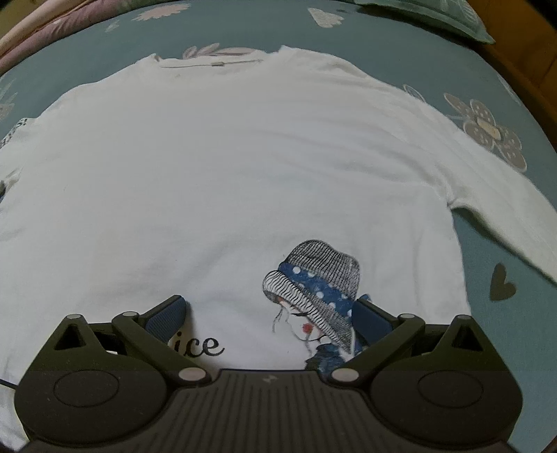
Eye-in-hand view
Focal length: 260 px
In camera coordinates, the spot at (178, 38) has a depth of 0.310 m.
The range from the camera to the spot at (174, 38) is 0.310 m.
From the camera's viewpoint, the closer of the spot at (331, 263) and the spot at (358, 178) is the spot at (331, 263).
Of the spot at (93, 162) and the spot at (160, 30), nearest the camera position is the spot at (93, 162).
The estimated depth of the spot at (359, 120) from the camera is 0.216 m.
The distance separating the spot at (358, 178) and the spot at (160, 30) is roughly 0.472 m.
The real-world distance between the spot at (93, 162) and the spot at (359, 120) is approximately 0.253 m.
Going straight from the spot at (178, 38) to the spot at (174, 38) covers 0.005 m.
